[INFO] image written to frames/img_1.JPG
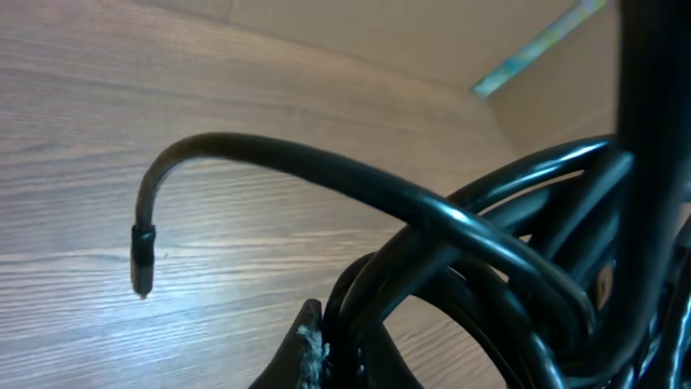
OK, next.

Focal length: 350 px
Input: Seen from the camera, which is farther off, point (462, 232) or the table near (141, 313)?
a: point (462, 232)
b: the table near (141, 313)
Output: b: the table near (141, 313)
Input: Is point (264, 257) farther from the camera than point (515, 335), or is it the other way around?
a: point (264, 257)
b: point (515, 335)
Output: a: point (264, 257)
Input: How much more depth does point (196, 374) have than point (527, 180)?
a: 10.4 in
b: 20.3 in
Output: a: 10.4 in
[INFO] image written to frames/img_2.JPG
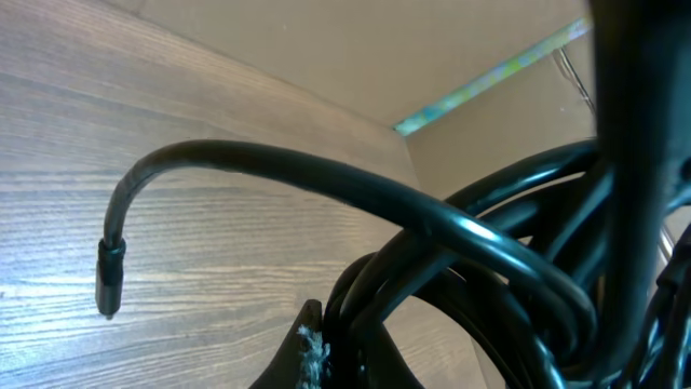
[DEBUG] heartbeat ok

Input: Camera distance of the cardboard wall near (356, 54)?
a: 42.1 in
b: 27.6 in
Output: b: 27.6 in
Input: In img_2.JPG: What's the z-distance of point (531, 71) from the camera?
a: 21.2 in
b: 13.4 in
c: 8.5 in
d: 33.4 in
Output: d: 33.4 in
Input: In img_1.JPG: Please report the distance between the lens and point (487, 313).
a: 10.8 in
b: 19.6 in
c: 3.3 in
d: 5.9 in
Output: c: 3.3 in
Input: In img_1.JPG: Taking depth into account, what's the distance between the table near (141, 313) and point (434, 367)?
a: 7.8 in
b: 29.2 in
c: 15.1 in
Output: c: 15.1 in
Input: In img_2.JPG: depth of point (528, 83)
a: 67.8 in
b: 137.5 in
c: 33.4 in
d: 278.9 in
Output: c: 33.4 in
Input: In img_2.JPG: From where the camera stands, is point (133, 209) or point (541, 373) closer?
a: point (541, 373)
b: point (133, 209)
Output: a: point (541, 373)
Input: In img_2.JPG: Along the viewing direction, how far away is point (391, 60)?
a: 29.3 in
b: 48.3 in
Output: a: 29.3 in
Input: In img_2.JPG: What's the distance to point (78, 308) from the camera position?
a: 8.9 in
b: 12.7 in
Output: b: 12.7 in
